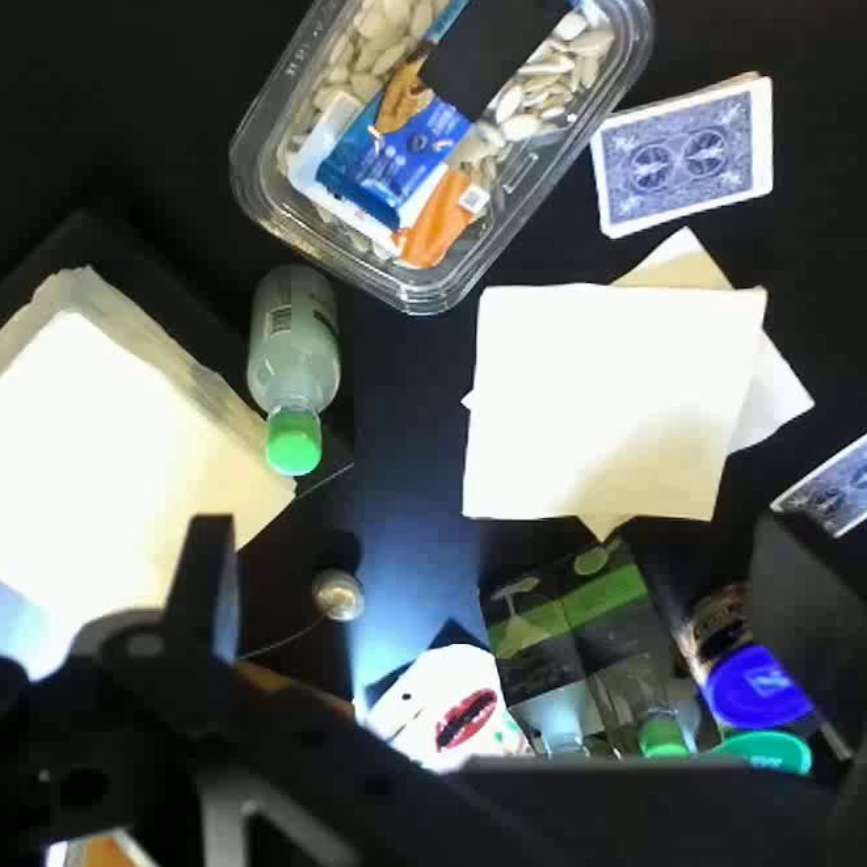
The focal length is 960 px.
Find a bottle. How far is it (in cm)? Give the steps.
Location: (291, 333)
Edge pixels: (247, 370), (339, 370)
Size in pixels = 339 - 247 = 92 px
Real size ≈ 4.6 cm
Depth = focal length · real size / size in pixels = 960 · 4.6 / 92 = 48.0 cm
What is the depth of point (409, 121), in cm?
45.0
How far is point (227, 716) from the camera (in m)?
0.094
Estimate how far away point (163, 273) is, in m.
0.521
